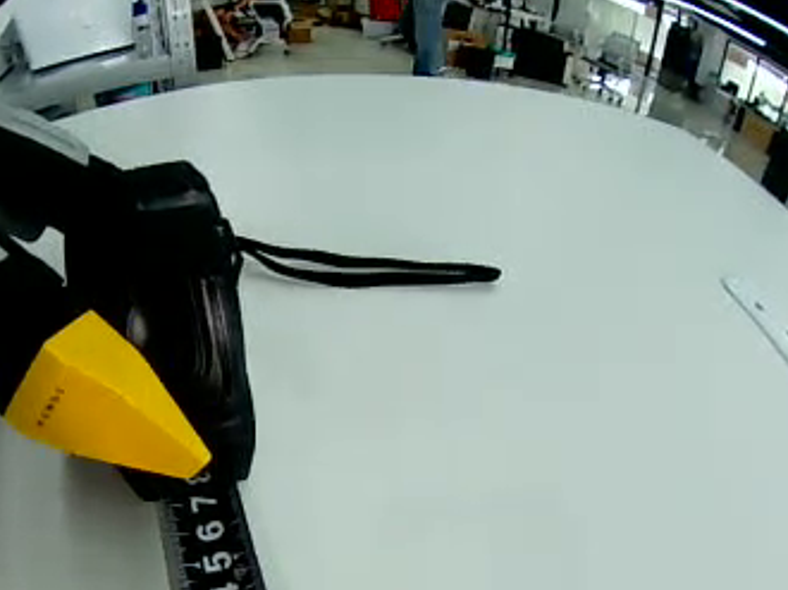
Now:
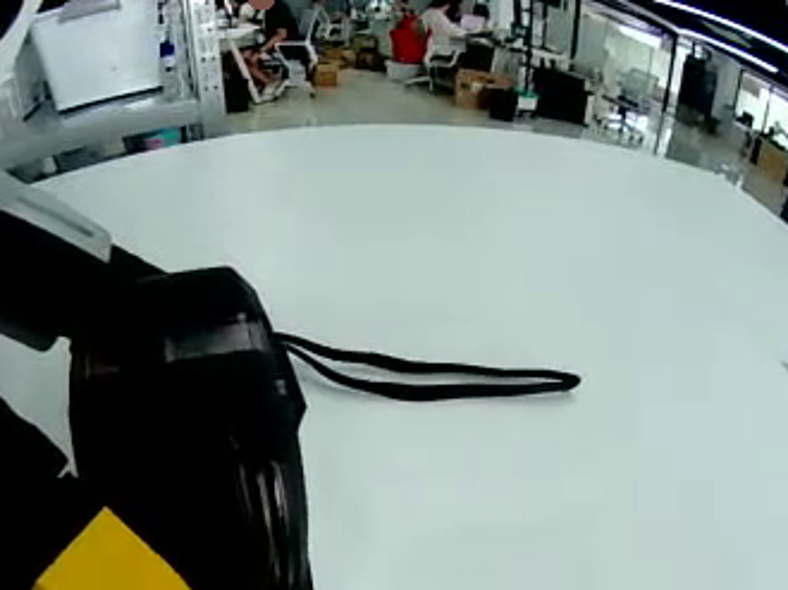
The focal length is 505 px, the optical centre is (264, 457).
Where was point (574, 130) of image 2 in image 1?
[551, 88]
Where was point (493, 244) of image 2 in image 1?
[434, 172]
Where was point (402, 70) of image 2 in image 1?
[378, 28]
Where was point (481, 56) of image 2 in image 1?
[459, 15]
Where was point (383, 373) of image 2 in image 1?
[321, 266]
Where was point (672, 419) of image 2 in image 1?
[593, 312]
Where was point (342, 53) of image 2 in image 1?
[317, 11]
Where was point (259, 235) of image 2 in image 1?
[220, 166]
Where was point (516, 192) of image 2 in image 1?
[464, 131]
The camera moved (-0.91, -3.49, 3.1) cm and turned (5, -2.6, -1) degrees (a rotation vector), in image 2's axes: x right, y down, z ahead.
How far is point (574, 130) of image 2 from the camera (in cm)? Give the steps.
Same point in image 1: (551, 88)
Lens distortion: too large to triangulate
Depth by eye ≈ 300.8 cm
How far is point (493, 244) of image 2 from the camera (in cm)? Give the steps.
Same point in image 1: (434, 172)
Lens distortion: too large to triangulate
Depth by eye ≈ 27.0 cm
